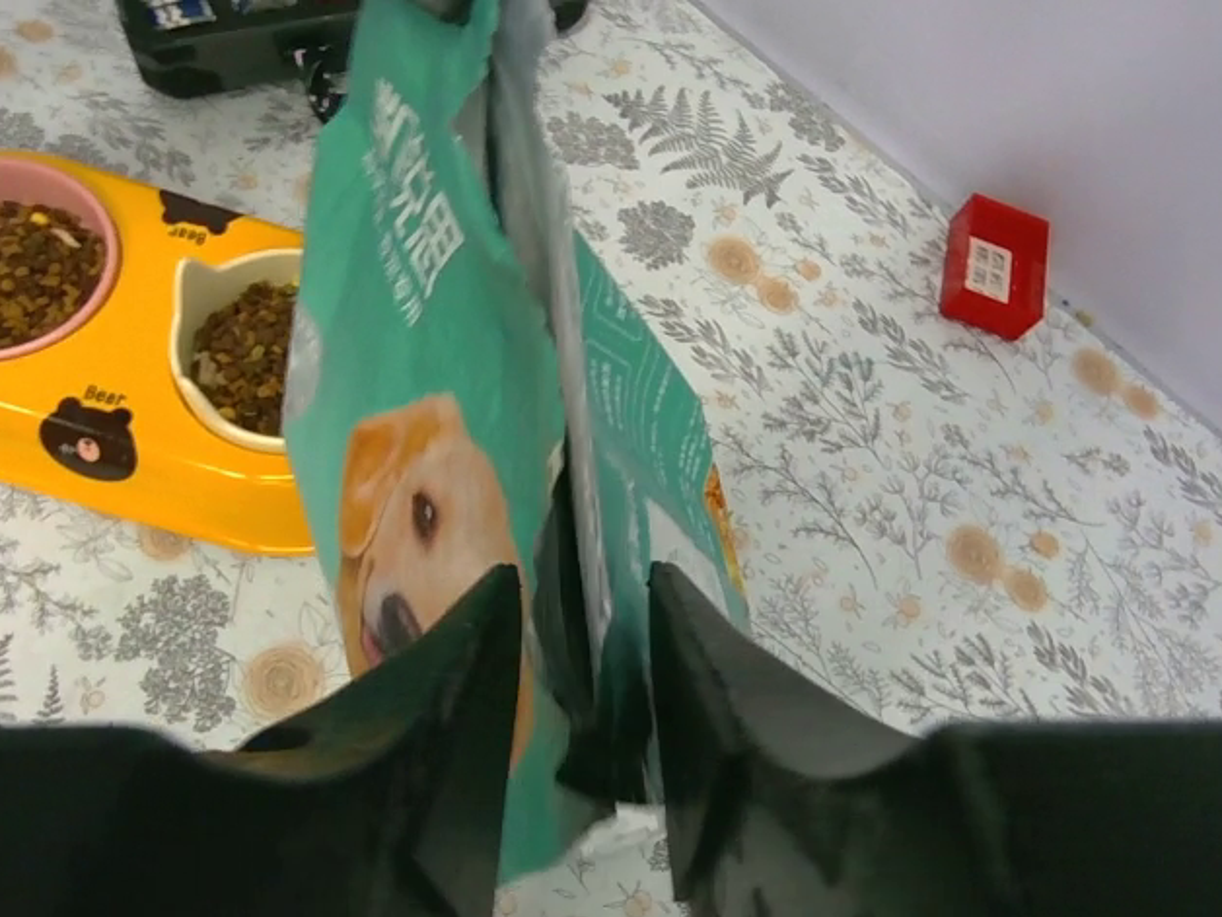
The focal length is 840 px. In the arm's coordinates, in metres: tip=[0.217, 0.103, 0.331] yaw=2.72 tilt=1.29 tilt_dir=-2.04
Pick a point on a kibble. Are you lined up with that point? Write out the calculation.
Kibble: pixel (238, 345)
Going straight down, the gripper lands at: (489, 754)
Offset right in the image ≈ -0.148 m
Offset up in the image ≈ 0.206 m
Image right, in the arm's axes = (cos(yaw), sin(yaw)) = (cos(2.72), sin(2.72)) = (-0.912, 0.409)
Image up, in the arm's axes = (-sin(yaw), cos(yaw)) = (-0.409, -0.912)
Move = offset right * image right + offset up * image up = -0.148 * (-0.912, 0.409) + 0.206 * (-0.409, -0.912) = (0.051, -0.248) m
Goal = tip + move = (0.217, 0.103) + (0.051, -0.248) = (0.268, -0.145) m
Distance to move = sqrt(0.051^2 + (-0.248)^2) = 0.253 m
Lined up (within 0.02 m)? 0.253 >= 0.02, so no
